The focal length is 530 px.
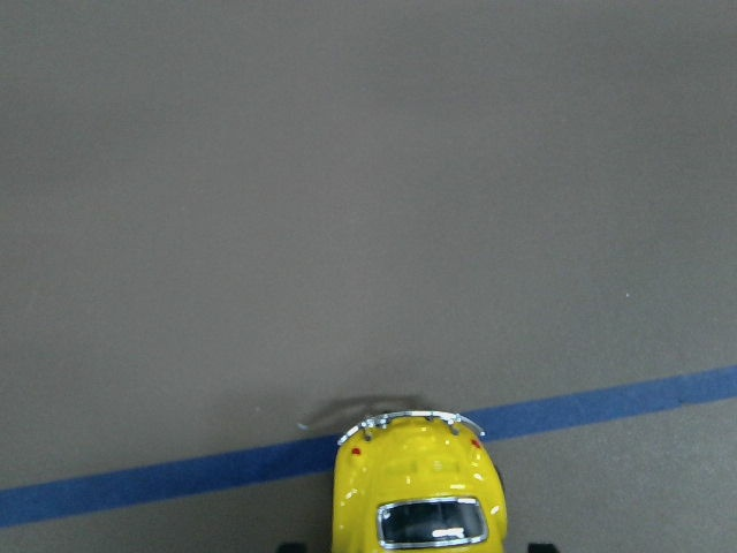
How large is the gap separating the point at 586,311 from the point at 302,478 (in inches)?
4.09

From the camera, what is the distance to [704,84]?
19.0 cm

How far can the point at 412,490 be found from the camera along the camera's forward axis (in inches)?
4.95

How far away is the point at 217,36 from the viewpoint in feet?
0.567

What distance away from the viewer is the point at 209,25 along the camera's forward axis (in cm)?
17.3

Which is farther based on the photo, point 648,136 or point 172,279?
point 648,136

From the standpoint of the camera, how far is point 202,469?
0.510ft

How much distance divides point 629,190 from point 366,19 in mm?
106

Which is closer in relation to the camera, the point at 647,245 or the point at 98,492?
the point at 98,492

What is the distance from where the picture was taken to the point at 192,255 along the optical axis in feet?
0.534

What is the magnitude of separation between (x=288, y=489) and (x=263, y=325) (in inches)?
1.92

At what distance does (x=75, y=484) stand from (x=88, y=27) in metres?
0.141

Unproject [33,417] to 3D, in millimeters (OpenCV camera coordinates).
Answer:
(-97, 42, 154)

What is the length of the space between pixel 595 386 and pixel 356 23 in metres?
0.142

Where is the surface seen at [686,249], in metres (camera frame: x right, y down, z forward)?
(0.108, -0.009, 0.180)

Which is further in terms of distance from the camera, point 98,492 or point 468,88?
point 468,88

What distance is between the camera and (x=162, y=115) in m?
0.169

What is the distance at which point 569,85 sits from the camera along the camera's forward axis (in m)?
0.184

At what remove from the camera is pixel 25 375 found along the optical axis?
15.5 centimetres

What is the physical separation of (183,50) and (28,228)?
0.074 m

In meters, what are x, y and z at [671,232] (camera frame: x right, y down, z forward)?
(0.103, -0.014, 0.180)
